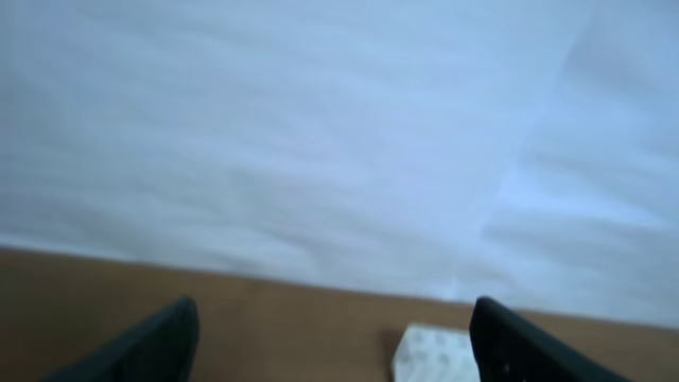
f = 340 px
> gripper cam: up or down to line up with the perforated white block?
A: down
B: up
A: down
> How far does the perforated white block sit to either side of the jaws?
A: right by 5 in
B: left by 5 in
A: right by 5 in
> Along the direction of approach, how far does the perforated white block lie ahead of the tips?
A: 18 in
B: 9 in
B: 9 in
